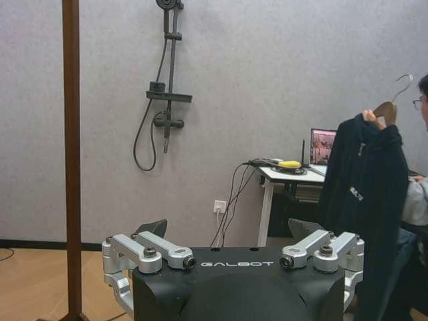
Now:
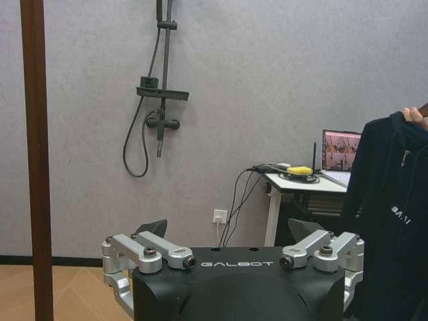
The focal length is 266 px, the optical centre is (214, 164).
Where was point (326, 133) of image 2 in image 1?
[314, 131]
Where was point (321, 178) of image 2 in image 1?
[308, 171]
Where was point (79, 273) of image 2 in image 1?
[94, 256]
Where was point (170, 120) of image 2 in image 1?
[175, 119]
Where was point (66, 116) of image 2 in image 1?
[83, 116]
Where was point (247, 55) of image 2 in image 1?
[244, 62]
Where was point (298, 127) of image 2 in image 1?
[290, 126]
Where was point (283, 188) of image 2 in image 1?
[273, 178]
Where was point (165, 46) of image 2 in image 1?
[171, 55]
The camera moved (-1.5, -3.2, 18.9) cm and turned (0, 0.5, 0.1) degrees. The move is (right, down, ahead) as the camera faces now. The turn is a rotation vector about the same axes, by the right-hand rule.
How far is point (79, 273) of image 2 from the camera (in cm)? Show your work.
In image 1: (94, 256)
Lens distortion: small
Without the rotation = (94, 256) rotated by (0, -0.5, -0.1) degrees = (91, 257)
Shift in y = 257 - 273 = -16 px
Pixels from centre = 257 - 164 = 93 px
Depth = (focal length * move down - pixels from centre * move ahead) / shift = (266 * (-3.2) - 93 * 18.9) / (-16) = (-851.2 - 1757.7) / (-16) = -2608.9 / (-16) = 163.1 cm
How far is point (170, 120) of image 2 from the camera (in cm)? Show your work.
In image 1: (175, 119)
Lens distortion: small
Without the rotation = (175, 119) rotated by (0, -0.5, -0.1) degrees = (173, 119)
Shift in x = 173 - 170 = 3 px, too small to triangulate
Depth ~ 154.2 cm
